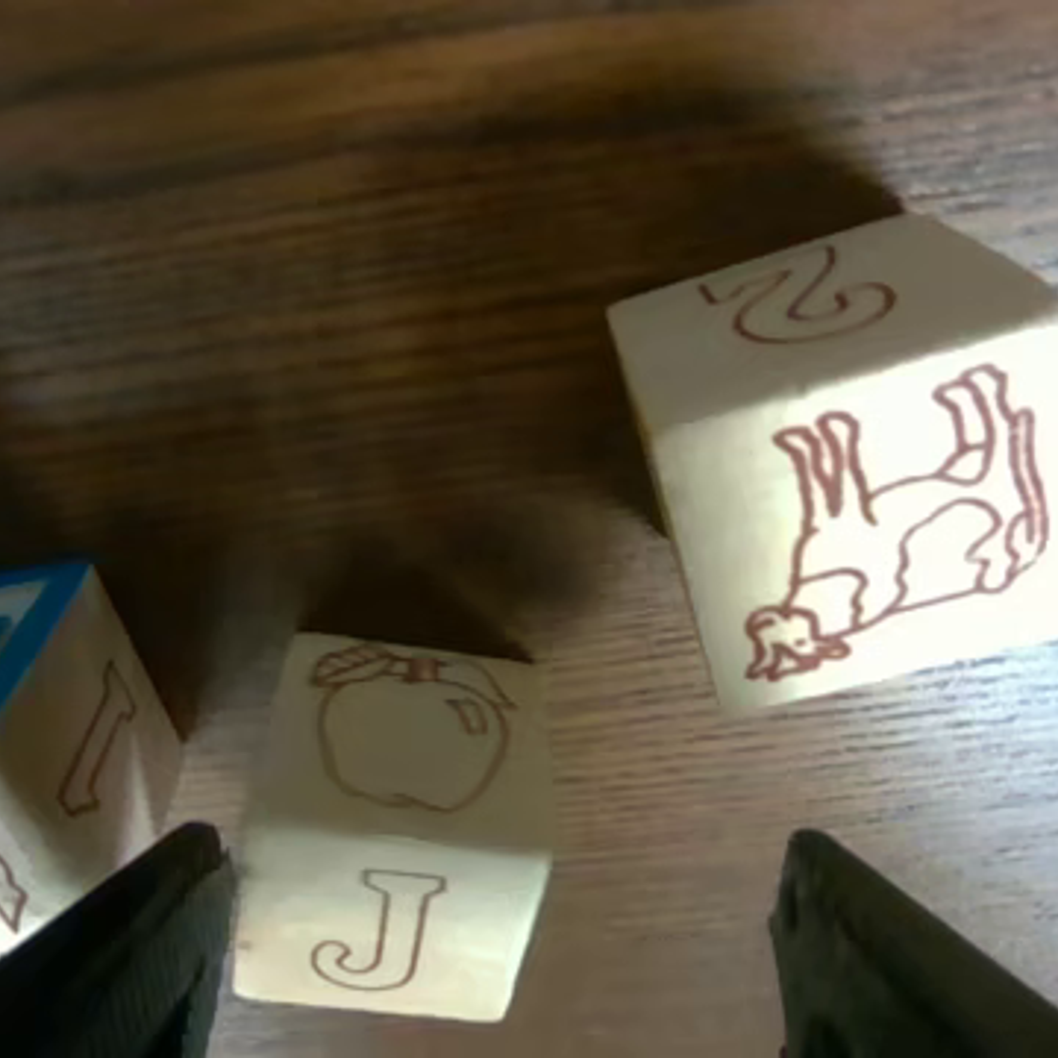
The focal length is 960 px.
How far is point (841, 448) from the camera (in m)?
0.07
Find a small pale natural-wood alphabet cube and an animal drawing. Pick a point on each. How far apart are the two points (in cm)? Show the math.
Small pale natural-wood alphabet cube: pixel (398, 821), depth ≈ 9.2 cm
Animal drawing: pixel (921, 542), depth ≈ 7.3 cm
Gap in the image plane ≈ 5.0 cm
Depth gap = 9.2 - 7.3 = 1.9 cm
Straight-line distance = √(gap in the image plane² + depth gap²) = √(5.0² + 1.9²) = 5.3 cm
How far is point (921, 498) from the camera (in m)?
0.07
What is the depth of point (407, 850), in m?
0.09
